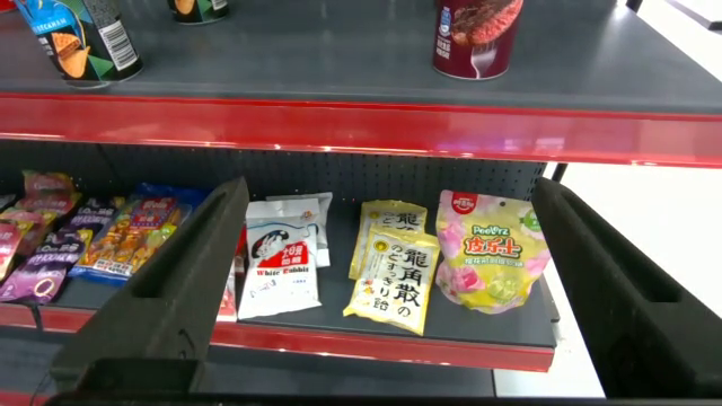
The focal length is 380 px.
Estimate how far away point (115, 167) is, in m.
0.80
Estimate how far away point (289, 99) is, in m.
0.29
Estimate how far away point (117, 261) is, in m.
0.67
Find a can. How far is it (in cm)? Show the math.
Pixel: (477, 24)
Endpoints: (436, 34), (514, 41)
Apparent size = √((514 - 436)² + (41 - 34)²) = 78 px
Actual size ≈ 6.0 cm
Depth = focal length × actual size / apparent size = 380 × 6.0 / 78 = 29.2 cm
